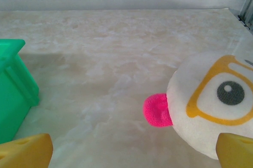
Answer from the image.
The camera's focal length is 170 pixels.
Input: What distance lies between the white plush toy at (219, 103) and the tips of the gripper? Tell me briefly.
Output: My estimate: 0.081 meters.
